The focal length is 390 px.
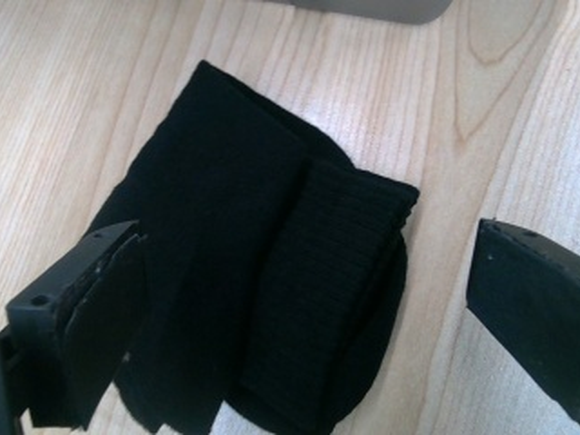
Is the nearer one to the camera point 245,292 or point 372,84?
point 245,292

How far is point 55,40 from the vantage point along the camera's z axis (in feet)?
0.568

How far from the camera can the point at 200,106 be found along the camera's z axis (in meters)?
0.131

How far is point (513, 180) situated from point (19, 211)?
0.196 m

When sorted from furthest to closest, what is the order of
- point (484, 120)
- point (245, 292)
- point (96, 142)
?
point (96, 142), point (484, 120), point (245, 292)

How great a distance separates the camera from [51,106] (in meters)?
0.168

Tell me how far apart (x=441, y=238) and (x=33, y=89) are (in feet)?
0.603

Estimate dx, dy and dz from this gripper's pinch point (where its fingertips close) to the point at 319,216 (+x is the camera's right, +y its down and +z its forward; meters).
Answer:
(0.007, -0.008, 0.008)

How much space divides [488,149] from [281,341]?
0.312 feet

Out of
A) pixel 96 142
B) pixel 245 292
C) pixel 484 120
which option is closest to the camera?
pixel 245 292

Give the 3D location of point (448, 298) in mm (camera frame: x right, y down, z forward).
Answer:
(53, 27, 135)

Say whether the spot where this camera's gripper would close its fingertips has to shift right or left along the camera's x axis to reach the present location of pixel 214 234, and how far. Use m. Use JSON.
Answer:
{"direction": "left", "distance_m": 0.026}

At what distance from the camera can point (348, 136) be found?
146 millimetres

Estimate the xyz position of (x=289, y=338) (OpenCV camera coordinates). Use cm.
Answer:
(0.0, 3.6, 11.7)

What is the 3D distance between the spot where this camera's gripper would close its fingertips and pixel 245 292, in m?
0.022

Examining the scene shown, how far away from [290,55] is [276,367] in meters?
0.114

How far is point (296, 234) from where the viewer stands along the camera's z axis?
12.2cm

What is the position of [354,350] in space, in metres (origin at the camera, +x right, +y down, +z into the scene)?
(0.019, 0.040, 0.121)

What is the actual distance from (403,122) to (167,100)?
93 millimetres

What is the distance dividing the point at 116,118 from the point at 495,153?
147 mm

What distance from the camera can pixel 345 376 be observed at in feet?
0.395

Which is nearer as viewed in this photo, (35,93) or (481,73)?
(481,73)

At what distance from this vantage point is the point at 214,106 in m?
0.130

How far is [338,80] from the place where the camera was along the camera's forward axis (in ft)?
0.491

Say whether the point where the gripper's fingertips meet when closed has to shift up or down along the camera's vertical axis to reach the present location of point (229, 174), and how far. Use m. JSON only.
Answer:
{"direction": "up", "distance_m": 0.021}

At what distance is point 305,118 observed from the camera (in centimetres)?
15.0

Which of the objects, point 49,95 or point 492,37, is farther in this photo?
point 49,95
